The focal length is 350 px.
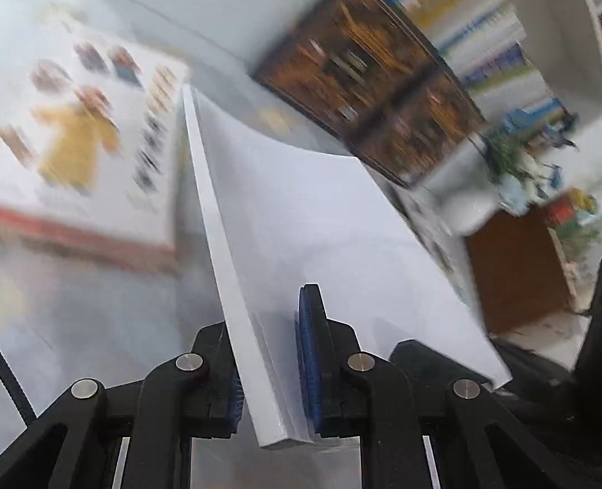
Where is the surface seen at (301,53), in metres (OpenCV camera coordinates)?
(0.005, -0.267, 0.435)

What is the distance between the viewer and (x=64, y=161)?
7.68 inches

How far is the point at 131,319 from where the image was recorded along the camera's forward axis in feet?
0.711

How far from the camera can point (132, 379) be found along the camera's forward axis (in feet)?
0.654

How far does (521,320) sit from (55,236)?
34.20 inches

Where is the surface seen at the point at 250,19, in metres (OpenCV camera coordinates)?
(-0.066, -0.314, 0.408)

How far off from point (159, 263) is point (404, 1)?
0.525 metres

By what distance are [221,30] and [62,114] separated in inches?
12.19

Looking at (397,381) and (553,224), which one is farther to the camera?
(553,224)

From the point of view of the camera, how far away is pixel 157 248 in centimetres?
22.9

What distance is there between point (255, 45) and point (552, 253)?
2.509 ft

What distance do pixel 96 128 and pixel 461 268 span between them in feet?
2.553

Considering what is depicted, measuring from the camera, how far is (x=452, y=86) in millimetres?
508

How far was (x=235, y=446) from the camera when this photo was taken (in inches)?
9.06

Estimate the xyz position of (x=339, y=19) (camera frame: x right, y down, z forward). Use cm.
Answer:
(5.8, -30.1, 39.5)

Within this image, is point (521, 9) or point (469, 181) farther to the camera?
point (469, 181)

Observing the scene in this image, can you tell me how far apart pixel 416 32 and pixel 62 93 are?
0.460 meters

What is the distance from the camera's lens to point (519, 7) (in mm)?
503

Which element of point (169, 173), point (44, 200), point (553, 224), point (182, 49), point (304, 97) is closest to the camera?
point (44, 200)

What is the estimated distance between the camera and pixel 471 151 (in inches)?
27.21

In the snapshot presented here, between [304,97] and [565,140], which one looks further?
[565,140]

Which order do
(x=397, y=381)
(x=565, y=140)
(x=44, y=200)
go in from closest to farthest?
(x=397, y=381)
(x=44, y=200)
(x=565, y=140)

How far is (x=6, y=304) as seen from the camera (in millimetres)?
155
